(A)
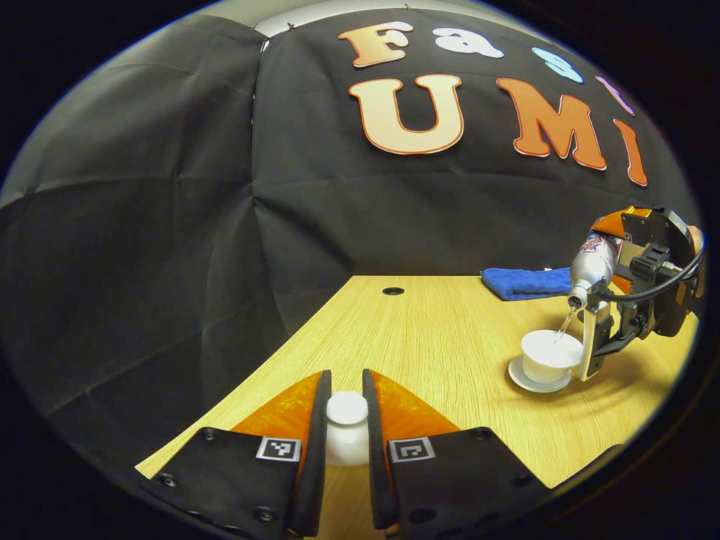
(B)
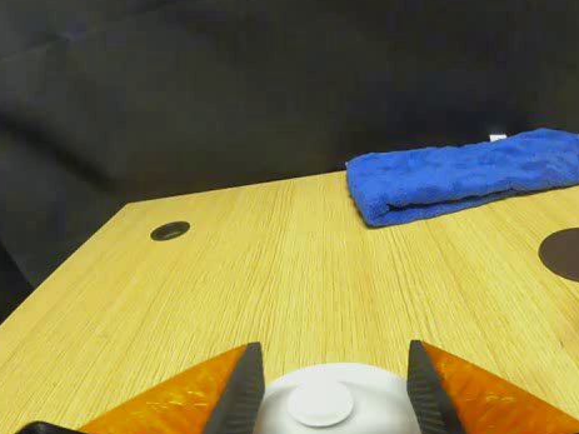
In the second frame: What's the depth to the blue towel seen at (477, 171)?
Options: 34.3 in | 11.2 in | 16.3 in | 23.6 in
16.3 in
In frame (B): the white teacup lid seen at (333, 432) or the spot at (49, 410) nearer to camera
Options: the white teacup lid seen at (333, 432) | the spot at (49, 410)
the white teacup lid seen at (333, 432)
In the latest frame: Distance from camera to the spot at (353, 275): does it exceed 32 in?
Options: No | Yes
No
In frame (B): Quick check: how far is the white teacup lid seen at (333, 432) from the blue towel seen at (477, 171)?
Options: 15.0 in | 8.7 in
15.0 in
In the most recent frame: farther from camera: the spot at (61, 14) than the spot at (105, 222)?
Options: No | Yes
No
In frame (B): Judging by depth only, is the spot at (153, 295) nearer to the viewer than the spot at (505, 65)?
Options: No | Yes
Yes
